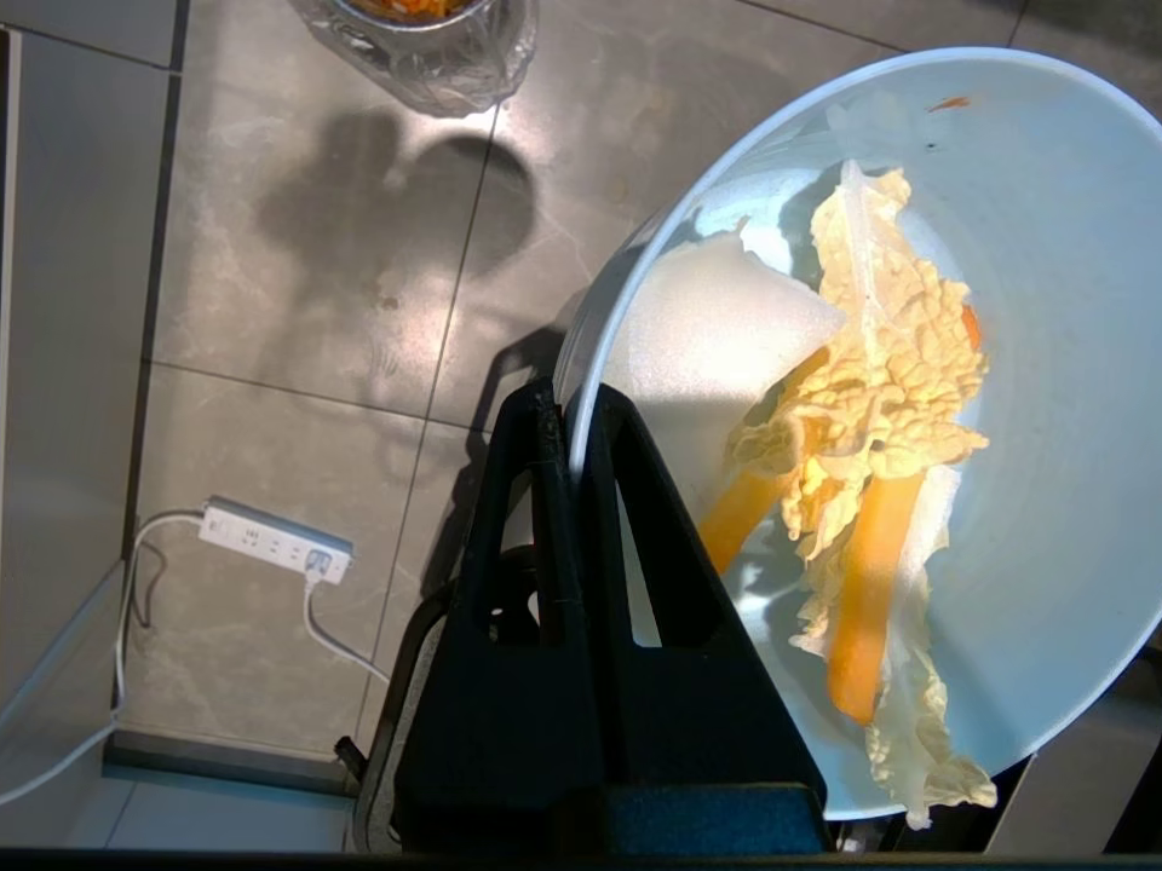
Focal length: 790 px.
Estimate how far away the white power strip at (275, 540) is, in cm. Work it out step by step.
True span ≈ 21.5 cm
Opposite edges: (204, 515), (348, 566)
Span in the image = √((348 - 204)² + (566 - 515)²) = 153 px
Depth = focal length × true span / span in the image = 790 × 21.5 / 153 = 111.0 cm
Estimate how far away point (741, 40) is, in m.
0.96
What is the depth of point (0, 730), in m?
0.75
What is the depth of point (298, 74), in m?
0.94
